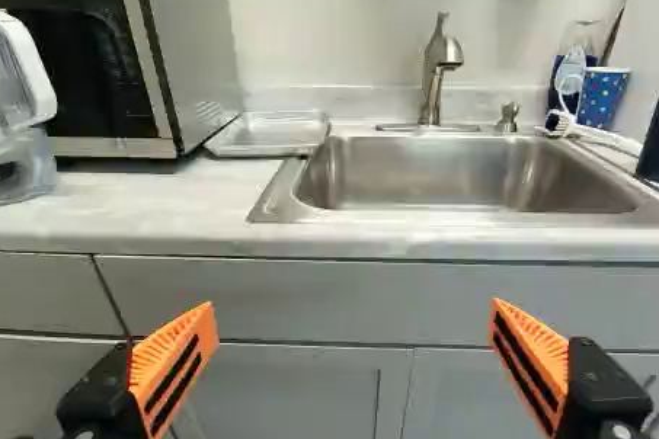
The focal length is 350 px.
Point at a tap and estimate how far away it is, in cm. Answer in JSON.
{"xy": [444, 57], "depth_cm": 61.2}
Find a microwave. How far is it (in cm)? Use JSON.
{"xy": [130, 28], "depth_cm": 50.6}
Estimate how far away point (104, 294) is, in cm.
50.2
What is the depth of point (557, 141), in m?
0.786
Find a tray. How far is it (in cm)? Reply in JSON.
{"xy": [293, 127], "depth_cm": 89.4}
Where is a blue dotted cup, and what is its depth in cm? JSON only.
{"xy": [605, 83], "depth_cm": 74.0}
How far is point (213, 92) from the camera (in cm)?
73.8
